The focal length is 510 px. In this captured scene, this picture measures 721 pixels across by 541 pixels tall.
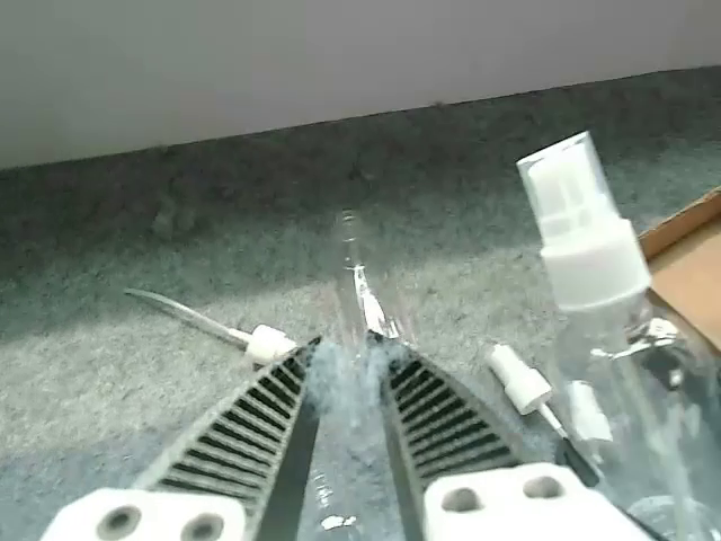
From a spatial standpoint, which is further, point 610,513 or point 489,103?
point 489,103

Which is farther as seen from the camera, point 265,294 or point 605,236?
point 265,294

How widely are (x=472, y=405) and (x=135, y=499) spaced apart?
0.063 metres

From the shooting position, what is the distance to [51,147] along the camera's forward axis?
0.408m

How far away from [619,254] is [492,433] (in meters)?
0.062

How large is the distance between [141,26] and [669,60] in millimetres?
478

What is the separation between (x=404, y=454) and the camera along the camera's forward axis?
3.66 inches

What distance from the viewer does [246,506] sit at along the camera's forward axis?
0.080 meters

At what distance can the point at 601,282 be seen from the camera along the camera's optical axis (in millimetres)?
129

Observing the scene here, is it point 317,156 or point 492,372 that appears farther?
point 317,156

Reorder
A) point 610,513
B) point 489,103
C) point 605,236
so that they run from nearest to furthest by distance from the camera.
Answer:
point 610,513
point 605,236
point 489,103

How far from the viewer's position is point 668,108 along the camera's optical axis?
468 millimetres

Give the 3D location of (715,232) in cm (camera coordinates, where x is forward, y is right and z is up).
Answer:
(38.6, 26.9, 2.8)

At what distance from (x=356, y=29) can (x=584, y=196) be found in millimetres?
321

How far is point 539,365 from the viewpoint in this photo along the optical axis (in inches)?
12.78

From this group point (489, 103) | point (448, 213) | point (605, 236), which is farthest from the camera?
point (489, 103)

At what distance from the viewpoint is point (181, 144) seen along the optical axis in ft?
1.425

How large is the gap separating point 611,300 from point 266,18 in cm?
33.3

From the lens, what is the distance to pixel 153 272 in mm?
361

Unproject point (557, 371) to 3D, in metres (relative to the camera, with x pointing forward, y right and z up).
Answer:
(0.323, 0.125, -0.065)

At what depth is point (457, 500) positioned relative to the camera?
0.258 ft

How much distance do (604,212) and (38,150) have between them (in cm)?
43.3

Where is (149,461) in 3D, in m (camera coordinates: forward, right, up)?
(0.286, -0.119, -0.108)
